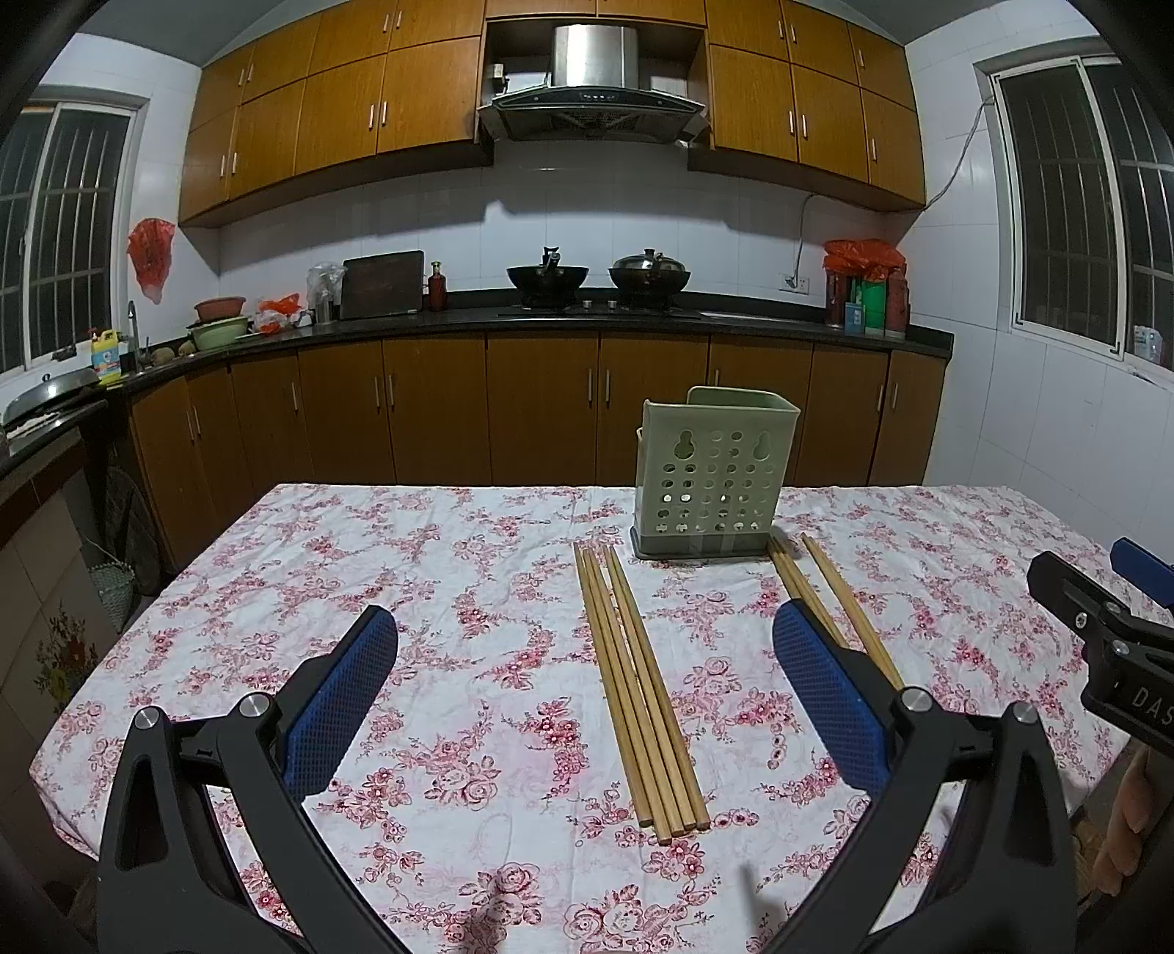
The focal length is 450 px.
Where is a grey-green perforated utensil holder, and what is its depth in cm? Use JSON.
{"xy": [711, 459], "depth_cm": 36.6}
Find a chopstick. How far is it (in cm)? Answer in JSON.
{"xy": [682, 780], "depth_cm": 19.9}
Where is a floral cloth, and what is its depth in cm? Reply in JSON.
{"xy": [475, 809], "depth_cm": 17.9}
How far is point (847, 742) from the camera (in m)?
0.067
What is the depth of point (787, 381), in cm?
154.1
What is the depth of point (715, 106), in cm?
129.5
